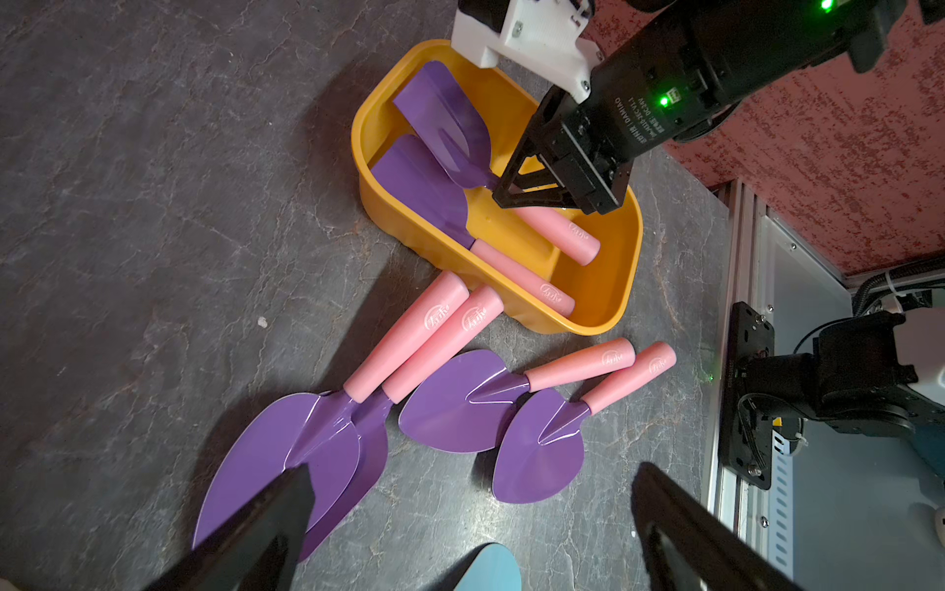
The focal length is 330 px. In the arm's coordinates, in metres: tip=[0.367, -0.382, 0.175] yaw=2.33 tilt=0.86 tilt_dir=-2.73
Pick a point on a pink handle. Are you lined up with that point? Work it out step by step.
Pink handle: pixel (438, 302)
Going straight down, the gripper lands at: (387, 441)
Offset right in the image ≈ 0.021 m
Offset up in the image ≈ 0.083 m
Image right, in the arm's axes = (cos(yaw), sin(yaw)) = (cos(2.33), sin(2.33)) = (-0.688, 0.725)
Image up, in the arm's axes = (-sin(yaw), cos(yaw)) = (-0.725, -0.688)
Move = offset right × image right + offset up × image up = 0.021 × (-0.688, 0.725) + 0.083 × (-0.725, -0.688) = (-0.075, -0.042) m
Goal = tip + move = (0.367, -0.382) + (-0.075, -0.042) = (0.292, -0.424) m
Distance to move = √((-0.075)² + (-0.042)²) = 0.086 m
Lined up (within 0.02 m)? 0.086 ≥ 0.02, so no
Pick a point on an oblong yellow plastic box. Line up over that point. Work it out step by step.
Oblong yellow plastic box: pixel (598, 284)
Going straight down, the gripper lands at: (387, 441)
Offset right in the image ≈ 0.178 m
Offset up in the image ≈ 0.122 m
Image right, in the arm's axes = (cos(yaw), sin(yaw)) = (cos(2.33), sin(2.33)) = (-0.688, 0.725)
Image up, in the arm's axes = (-sin(yaw), cos(yaw)) = (-0.725, -0.688)
Move = offset right × image right + offset up × image up = 0.178 × (-0.688, 0.725) + 0.122 × (-0.725, -0.688) = (-0.211, 0.045) m
Goal = tip + move = (0.367, -0.382) + (-0.211, 0.045) = (0.156, -0.337) m
Distance to move = √((-0.211)² + 0.045²) = 0.216 m
Lined up to begin with (within 0.02 m)? 0.216 ≥ 0.02, so no
